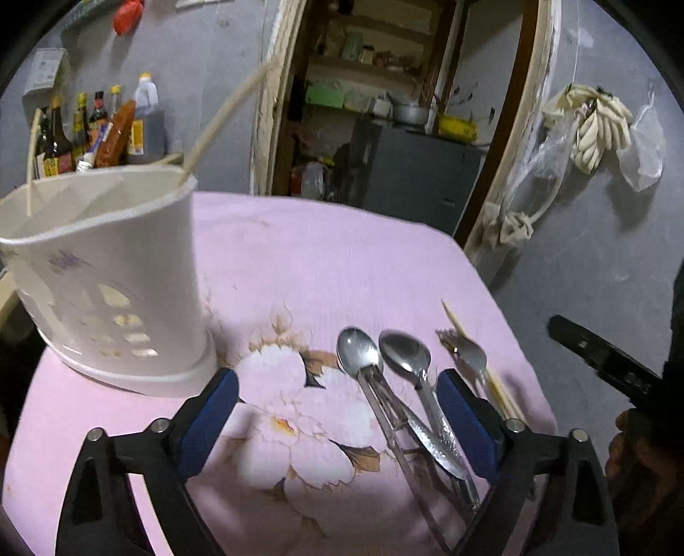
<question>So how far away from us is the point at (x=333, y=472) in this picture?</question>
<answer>About 12.5 cm from the camera.</answer>
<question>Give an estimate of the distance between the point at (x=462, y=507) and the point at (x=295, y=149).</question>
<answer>My estimate is 171.2 cm.</answer>
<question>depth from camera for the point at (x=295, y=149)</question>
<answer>Roughly 142.4 cm.</answer>
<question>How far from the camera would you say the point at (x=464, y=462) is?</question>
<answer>Approximately 13.8 cm.</answer>
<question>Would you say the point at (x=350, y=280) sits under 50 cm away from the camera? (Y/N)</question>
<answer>Y</answer>
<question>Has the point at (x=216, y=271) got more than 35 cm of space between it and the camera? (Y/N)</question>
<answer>N</answer>
